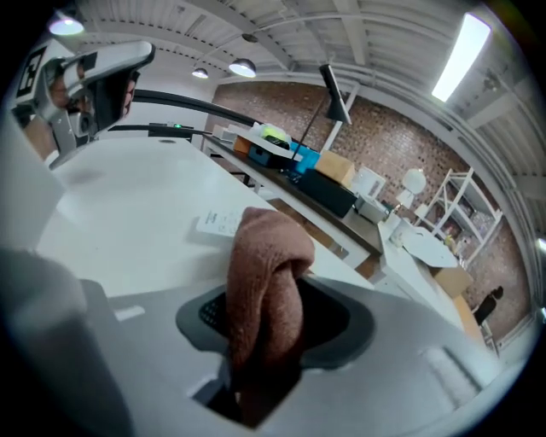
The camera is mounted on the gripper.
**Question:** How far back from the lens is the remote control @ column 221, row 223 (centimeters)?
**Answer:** about 16.6 centimeters

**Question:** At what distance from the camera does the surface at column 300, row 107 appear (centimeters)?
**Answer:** about 234.2 centimeters

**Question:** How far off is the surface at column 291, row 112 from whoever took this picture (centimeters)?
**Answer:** about 250.0 centimeters

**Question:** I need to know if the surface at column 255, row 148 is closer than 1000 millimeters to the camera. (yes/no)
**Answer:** yes

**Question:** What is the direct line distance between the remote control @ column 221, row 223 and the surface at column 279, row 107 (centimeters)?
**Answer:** about 359.5 centimeters

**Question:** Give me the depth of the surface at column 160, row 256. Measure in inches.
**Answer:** about 3.8 inches

